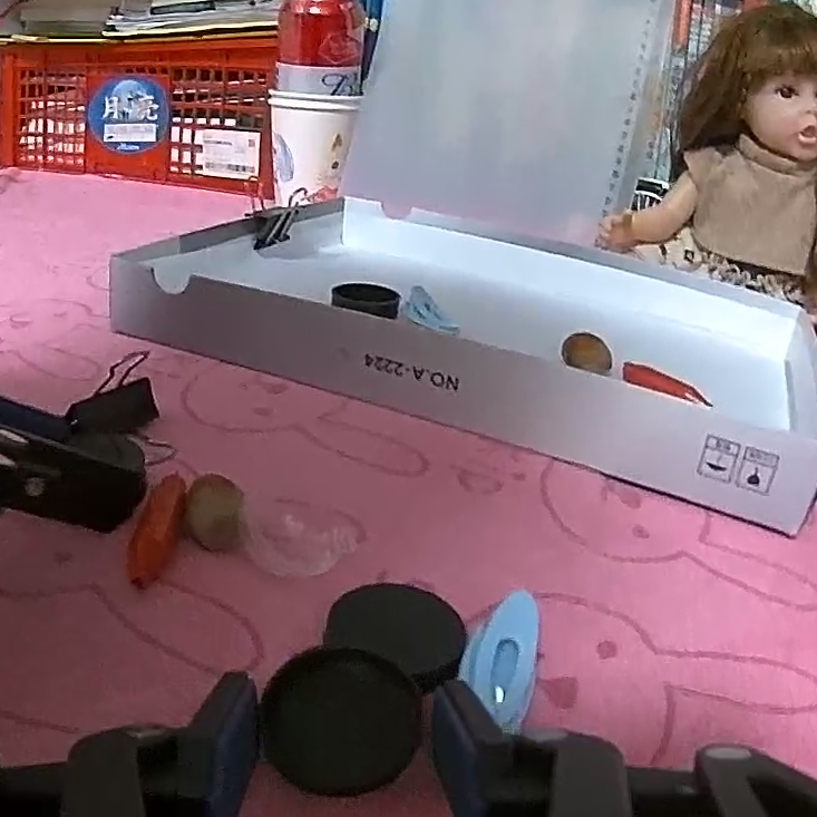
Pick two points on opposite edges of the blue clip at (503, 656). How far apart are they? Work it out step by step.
Real span ≈ 1.7 cm
Endpoints: (466, 646), (538, 667)
Span in the image = √((538 - 466)² + (667 - 646)²) = 75 px
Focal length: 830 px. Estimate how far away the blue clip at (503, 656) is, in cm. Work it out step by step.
Distance from the camera = focal length · real span / span in the image = 830 · 1.7 / 75 = 18.8 cm
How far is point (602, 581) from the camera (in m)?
0.23
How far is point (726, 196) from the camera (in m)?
0.49
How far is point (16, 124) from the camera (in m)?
0.79
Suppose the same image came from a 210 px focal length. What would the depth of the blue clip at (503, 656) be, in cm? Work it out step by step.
Distance from the camera = focal length · real span / span in the image = 210 · 1.7 / 75 = 4.8 cm
